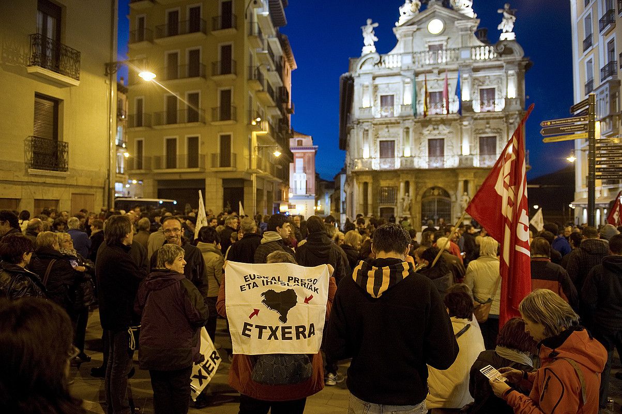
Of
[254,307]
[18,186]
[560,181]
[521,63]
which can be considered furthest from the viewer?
[560,181]

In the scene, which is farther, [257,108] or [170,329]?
[257,108]

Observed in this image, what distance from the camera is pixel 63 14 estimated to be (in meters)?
13.2

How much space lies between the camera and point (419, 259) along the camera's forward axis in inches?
234

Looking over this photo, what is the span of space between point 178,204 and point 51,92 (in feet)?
48.6

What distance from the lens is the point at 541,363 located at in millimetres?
2541

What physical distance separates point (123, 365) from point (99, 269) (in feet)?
3.33

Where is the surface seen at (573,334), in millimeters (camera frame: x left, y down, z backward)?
(-1579, 763, -2428)

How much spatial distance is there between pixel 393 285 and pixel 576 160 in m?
32.5

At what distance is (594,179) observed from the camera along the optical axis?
10.2 metres

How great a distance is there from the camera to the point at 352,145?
3819 centimetres

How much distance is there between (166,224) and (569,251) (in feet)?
25.5

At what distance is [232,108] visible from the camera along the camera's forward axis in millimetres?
25797

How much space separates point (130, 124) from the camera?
28.2m

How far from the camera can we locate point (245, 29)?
84.9ft

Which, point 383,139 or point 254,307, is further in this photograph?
point 383,139

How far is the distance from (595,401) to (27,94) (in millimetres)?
15054

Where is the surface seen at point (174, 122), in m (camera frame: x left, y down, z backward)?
(9.25, -5.73, -27.36)

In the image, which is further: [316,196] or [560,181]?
[316,196]

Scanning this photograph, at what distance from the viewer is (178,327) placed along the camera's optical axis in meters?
3.43

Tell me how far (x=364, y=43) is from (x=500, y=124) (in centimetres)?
1396

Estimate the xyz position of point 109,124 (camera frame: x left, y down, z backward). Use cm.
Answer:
(737, -300, -1477)

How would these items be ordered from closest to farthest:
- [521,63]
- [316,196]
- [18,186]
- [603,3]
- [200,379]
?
[200,379]
[18,186]
[603,3]
[521,63]
[316,196]
